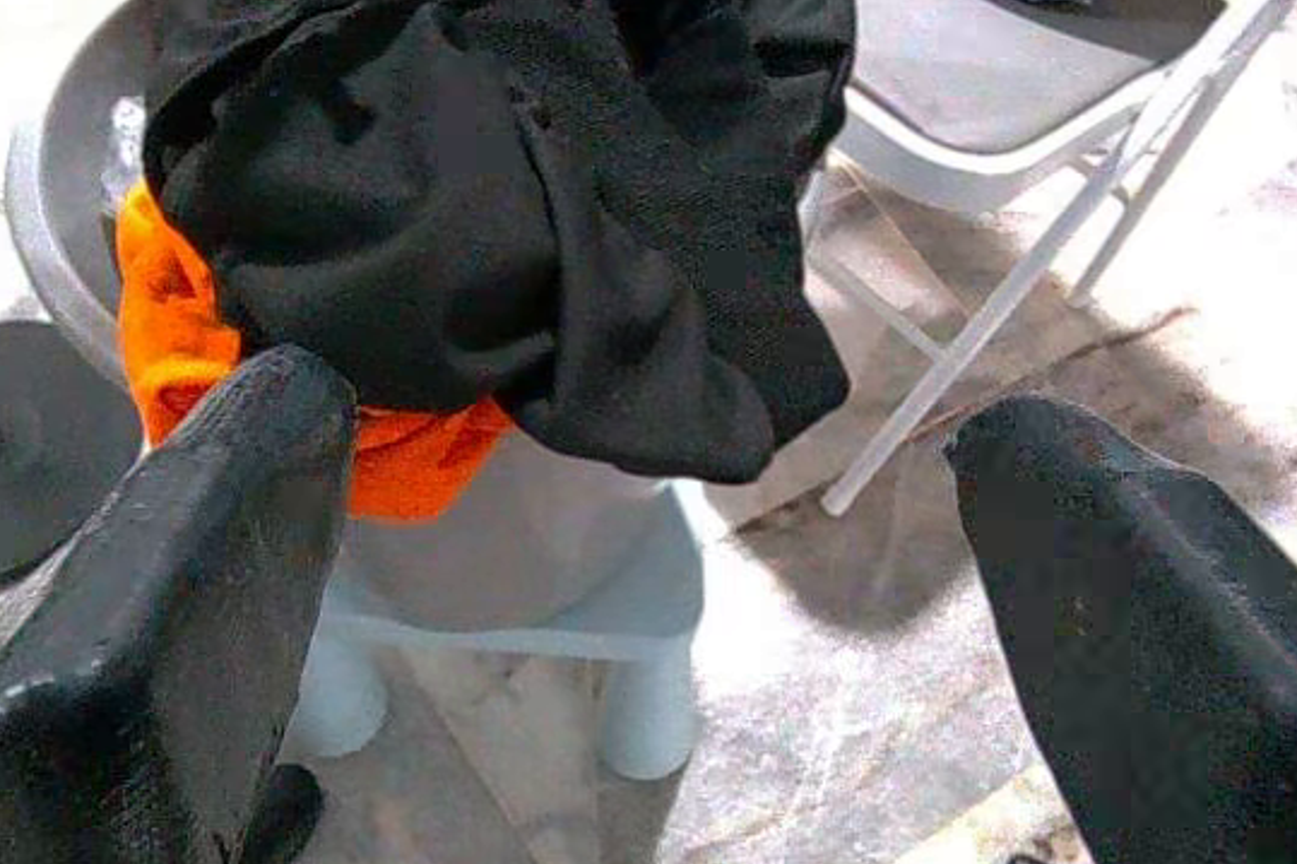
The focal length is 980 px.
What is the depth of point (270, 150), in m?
0.28
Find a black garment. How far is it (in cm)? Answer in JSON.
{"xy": [499, 164], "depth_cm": 28.3}
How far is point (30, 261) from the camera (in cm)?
39.6
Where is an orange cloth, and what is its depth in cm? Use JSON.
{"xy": [417, 463], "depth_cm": 29.9}
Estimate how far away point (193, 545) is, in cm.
6.8
